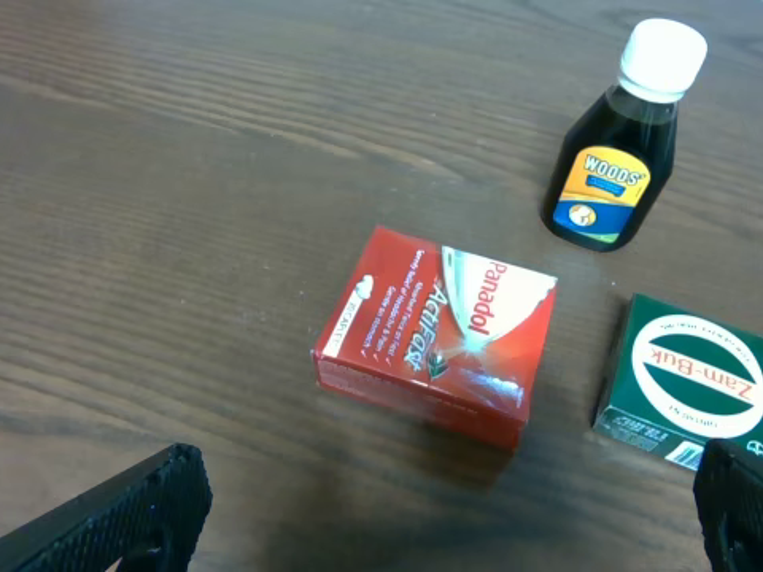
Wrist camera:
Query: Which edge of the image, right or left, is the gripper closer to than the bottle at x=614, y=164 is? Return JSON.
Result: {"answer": "left"}
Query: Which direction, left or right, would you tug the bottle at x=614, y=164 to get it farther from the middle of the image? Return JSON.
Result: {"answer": "right"}
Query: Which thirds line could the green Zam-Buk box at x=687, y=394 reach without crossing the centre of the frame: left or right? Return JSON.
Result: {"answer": "right"}
